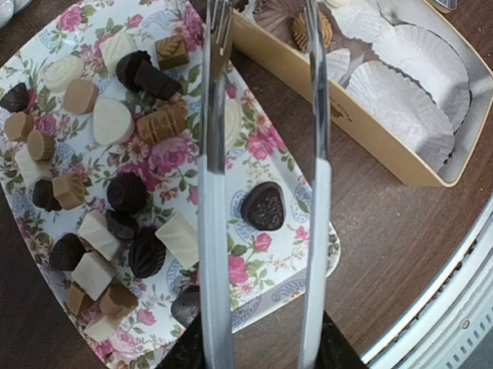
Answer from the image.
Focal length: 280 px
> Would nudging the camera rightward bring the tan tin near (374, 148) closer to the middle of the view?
Yes.
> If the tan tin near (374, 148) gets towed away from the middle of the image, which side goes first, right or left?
Right.
